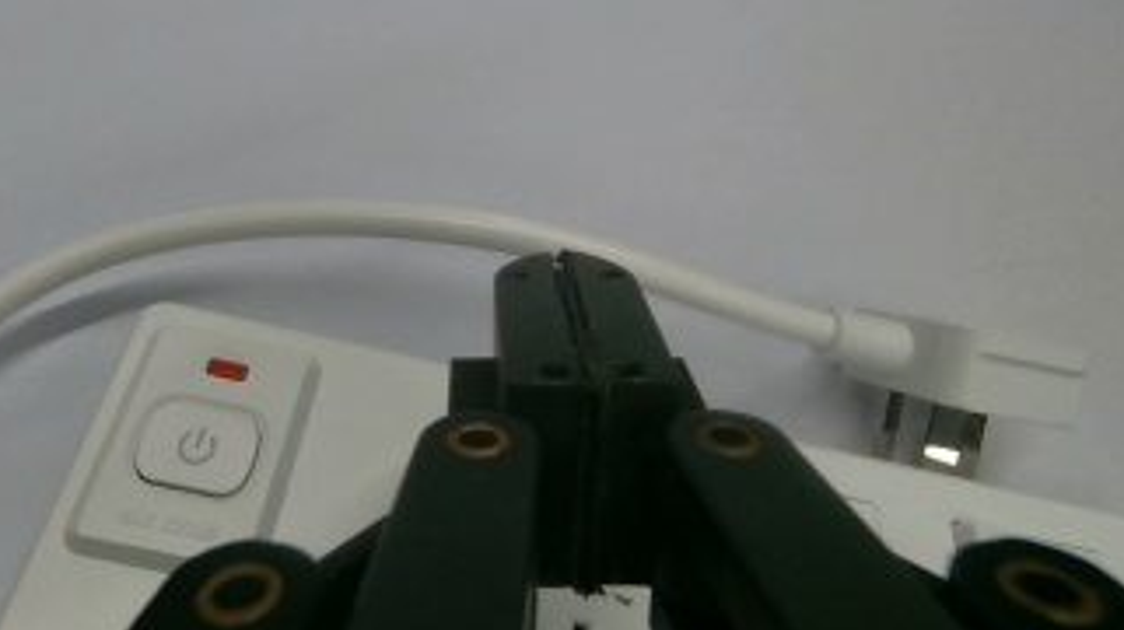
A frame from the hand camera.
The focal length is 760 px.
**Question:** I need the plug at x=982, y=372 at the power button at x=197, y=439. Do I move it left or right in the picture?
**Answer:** left

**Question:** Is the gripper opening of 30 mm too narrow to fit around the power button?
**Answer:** no

